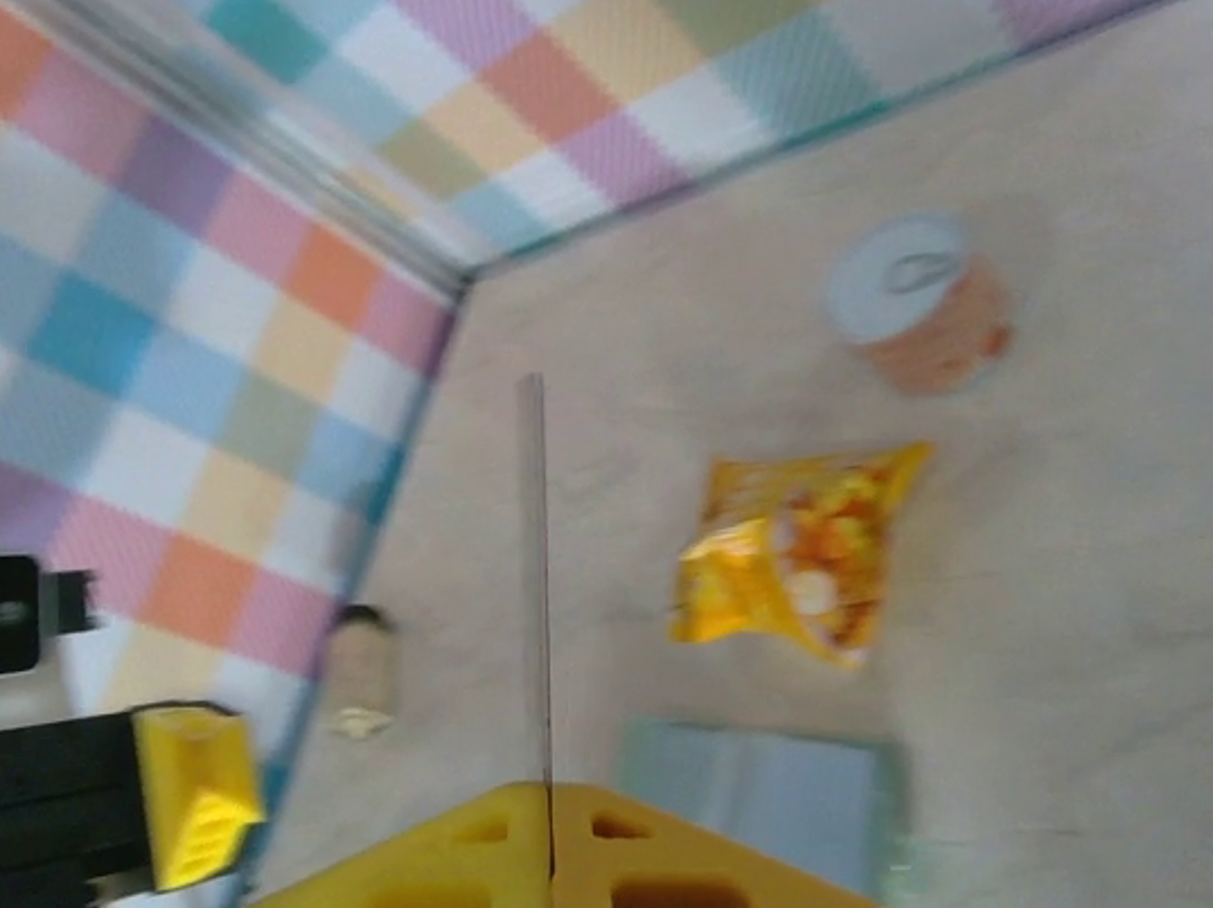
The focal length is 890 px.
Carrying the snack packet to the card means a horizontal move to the left in the frame.
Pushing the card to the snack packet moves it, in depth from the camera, closer
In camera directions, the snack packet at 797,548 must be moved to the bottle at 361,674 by 26.3 cm to the left, 11.9 cm down and 30.5 cm forward.
